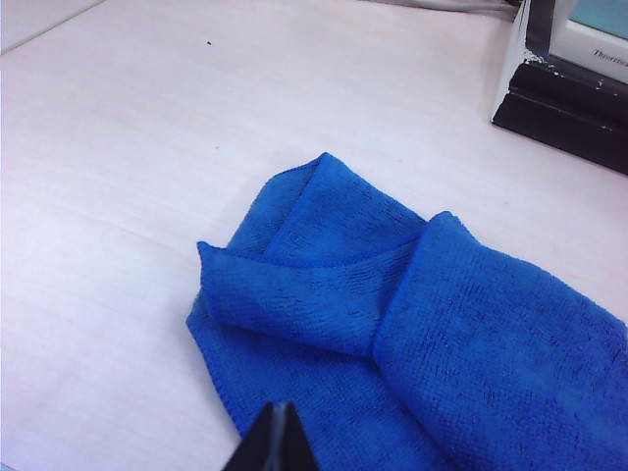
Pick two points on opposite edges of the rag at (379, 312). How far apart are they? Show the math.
Physical size ≈ 18.5 cm
Edges: (191, 312), (608, 312)
Size in pixels = 608 - 191 = 417 px
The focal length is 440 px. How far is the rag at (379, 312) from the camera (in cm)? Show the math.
Depth = focal length · physical size / size in pixels = 440 · 18.5 / 417 = 19.5 cm
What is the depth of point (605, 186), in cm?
31.9
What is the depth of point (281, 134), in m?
0.291
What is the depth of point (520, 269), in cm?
19.9
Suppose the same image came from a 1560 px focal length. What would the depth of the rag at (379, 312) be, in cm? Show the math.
Depth = focal length · physical size / size in pixels = 1560 · 18.5 / 417 = 69.2 cm
